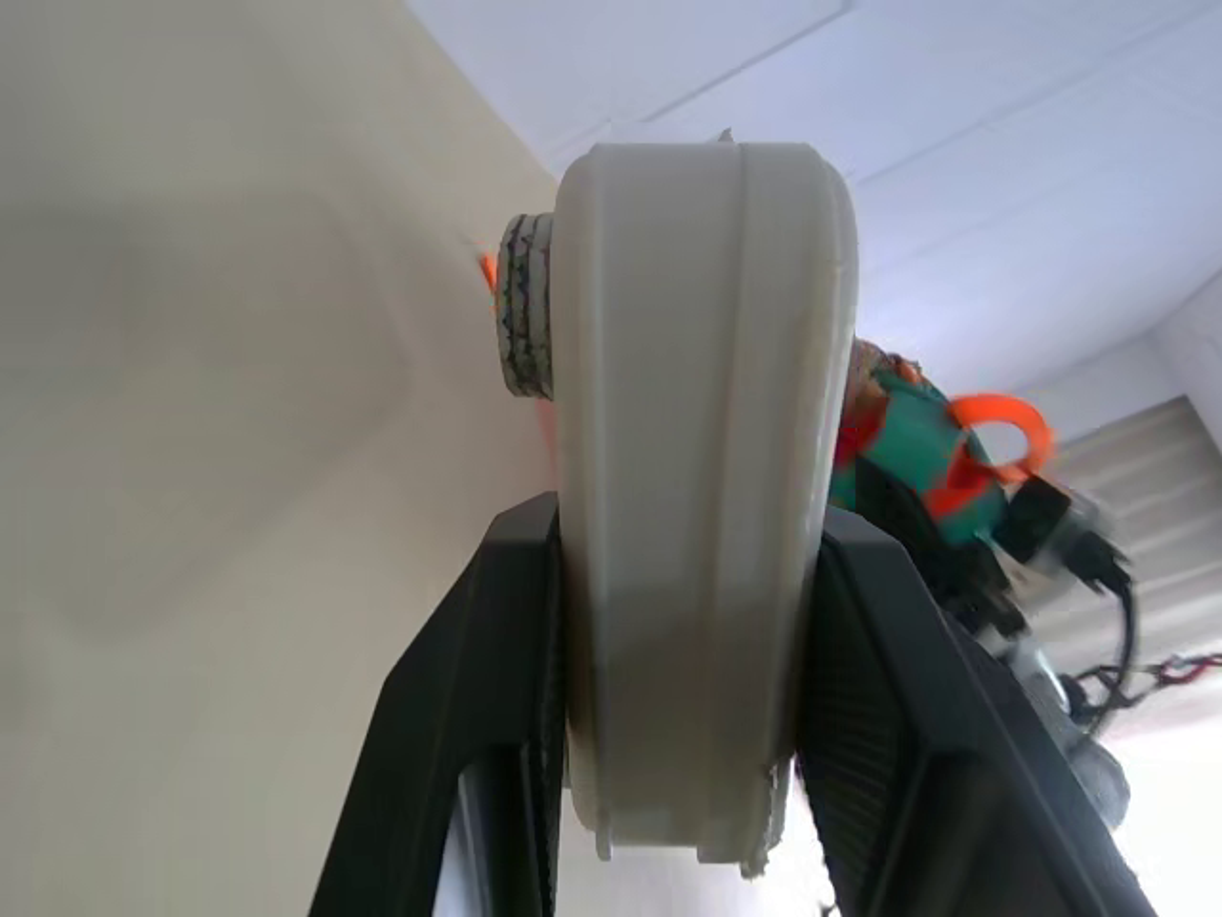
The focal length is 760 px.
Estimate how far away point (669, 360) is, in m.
0.067
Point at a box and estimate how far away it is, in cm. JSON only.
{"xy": [697, 480], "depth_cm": 6.8}
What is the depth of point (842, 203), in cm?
6.8
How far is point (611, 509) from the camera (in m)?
0.069
